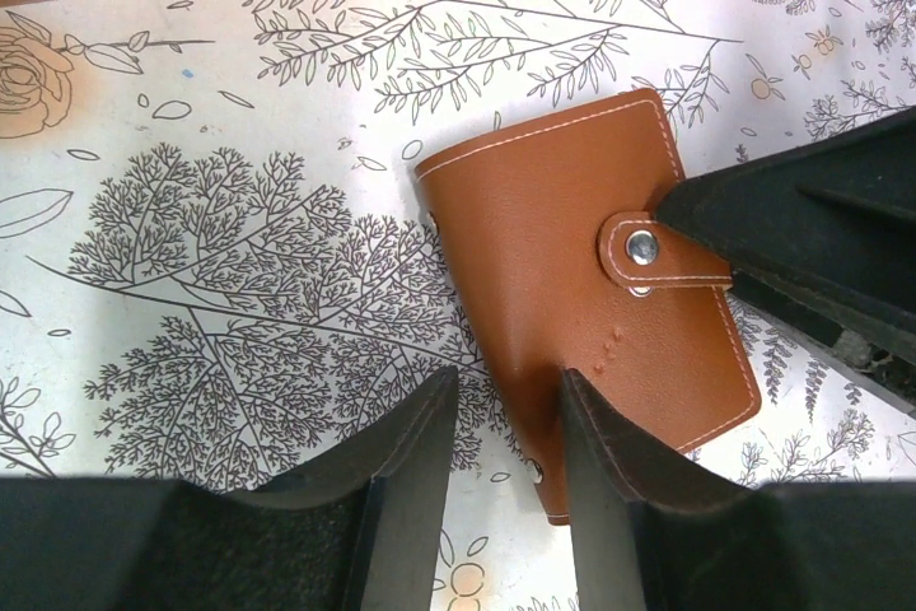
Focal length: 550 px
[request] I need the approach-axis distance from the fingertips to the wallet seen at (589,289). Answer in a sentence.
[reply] The wallet seen at (589,289) lies ahead of the gripper tips, along the gripper axis, by 0.8 in.
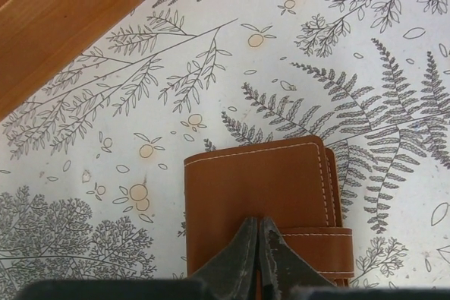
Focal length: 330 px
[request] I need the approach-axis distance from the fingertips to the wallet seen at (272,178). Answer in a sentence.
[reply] The wallet seen at (272,178) lies ahead of the gripper tips, along the gripper axis, by 0.7 in.
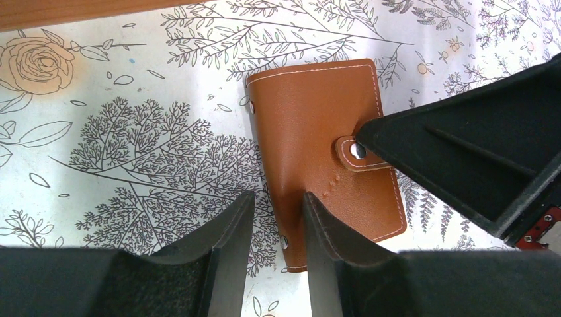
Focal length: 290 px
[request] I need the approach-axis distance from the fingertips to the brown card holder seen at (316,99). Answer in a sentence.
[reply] The brown card holder seen at (316,99) lies ahead of the gripper tips, along the gripper axis, by 1.7 in.
